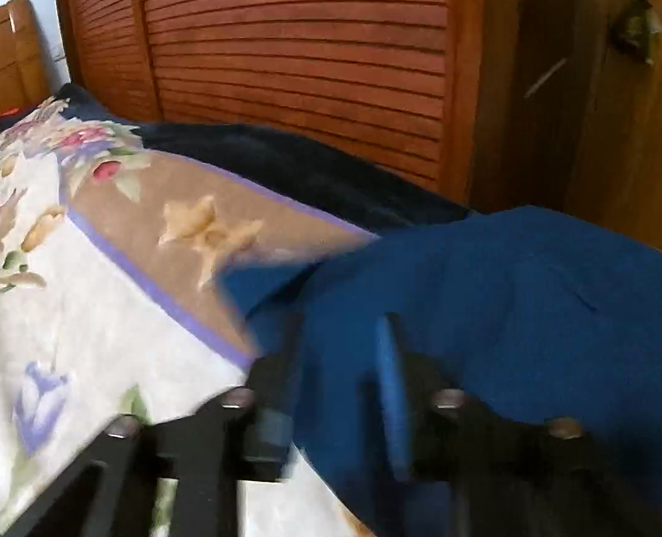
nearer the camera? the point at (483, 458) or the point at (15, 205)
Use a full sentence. Between the point at (483, 458) and the point at (15, 205), the one more in the foreground is the point at (483, 458).
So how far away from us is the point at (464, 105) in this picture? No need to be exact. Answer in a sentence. The camera's distance to the point at (464, 105) comes out to 338mm.
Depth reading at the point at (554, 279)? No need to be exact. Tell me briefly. The point at (554, 279) sits 215mm from the camera.
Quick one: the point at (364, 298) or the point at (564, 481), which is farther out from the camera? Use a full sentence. Comparing the point at (564, 481) with the point at (364, 298), the object at greater depth is the point at (364, 298).
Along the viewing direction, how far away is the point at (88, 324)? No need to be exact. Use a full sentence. Looking through the camera, the point at (88, 324) is about 308mm away.
